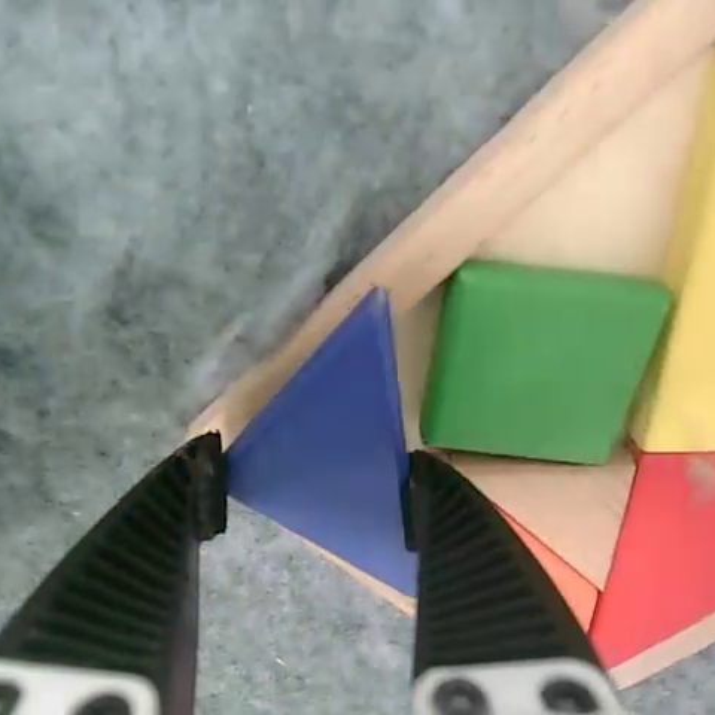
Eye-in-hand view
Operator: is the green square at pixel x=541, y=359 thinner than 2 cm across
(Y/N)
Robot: N
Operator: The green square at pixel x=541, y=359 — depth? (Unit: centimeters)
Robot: 11.7 cm or so.
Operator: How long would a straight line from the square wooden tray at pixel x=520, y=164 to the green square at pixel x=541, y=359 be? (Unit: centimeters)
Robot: approx 3.4 cm
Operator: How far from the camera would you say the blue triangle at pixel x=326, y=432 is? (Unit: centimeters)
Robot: 11.5 cm or so.
